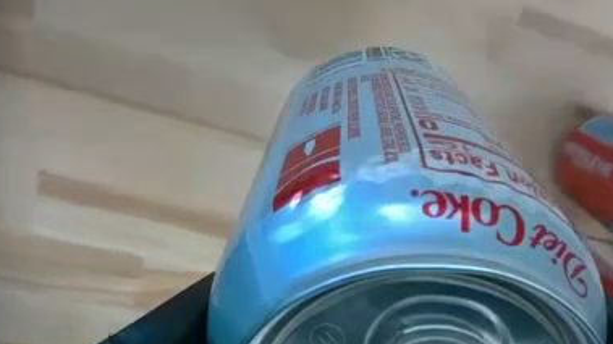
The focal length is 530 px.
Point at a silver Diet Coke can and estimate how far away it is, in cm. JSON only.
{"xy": [410, 320], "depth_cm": 7.2}
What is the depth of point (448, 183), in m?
0.07
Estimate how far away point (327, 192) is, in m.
0.07
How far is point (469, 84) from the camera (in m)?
0.33
